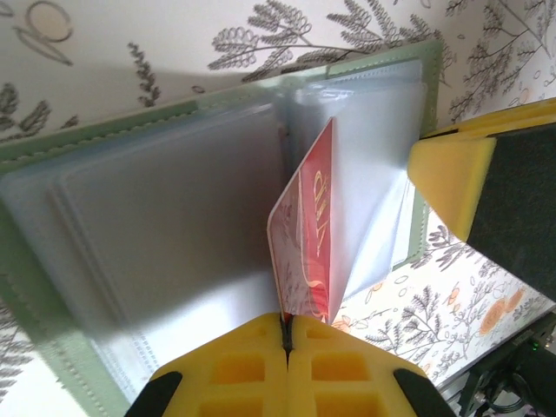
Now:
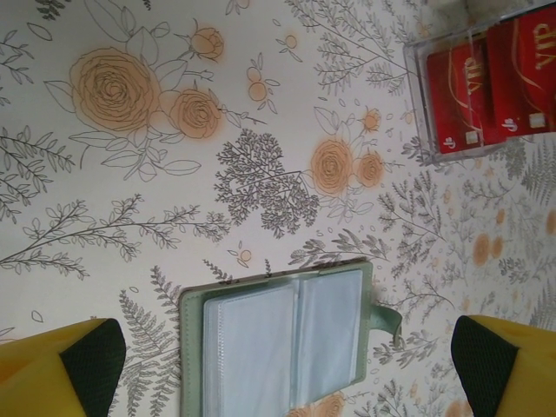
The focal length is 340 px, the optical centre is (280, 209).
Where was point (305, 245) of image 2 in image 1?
[254, 16]
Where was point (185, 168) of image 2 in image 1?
out of view
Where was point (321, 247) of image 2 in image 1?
[299, 29]
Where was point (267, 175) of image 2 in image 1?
out of view
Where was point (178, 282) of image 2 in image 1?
out of view
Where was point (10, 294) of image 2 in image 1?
out of view
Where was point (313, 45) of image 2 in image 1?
out of view
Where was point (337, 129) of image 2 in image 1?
out of view
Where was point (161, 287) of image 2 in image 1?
out of view
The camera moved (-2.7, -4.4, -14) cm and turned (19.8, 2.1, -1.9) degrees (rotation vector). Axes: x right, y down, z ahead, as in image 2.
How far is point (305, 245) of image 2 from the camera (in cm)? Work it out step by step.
Same point in image 1: (254, 16)
Lens distortion: small
With the camera's turn undone = (254, 16) rotated by (-19.8, -2.1, 1.9) degrees = (249, 149)
Disparity in y = 149 - 245 = -96 px
Pixels from centre = 149 - 209 = -60 px
Depth = (focal length * move down - pixels from centre * move ahead) / disparity = (340 * (-4.4) - (-60) * (-14)) / (-96) = (-1496 - 840) / (-96) = -2336 / (-96) = 24.3 cm
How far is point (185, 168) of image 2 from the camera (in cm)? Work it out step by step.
Same point in image 1: out of view, so can't triangulate
Depth by eye ~ 18.8 cm
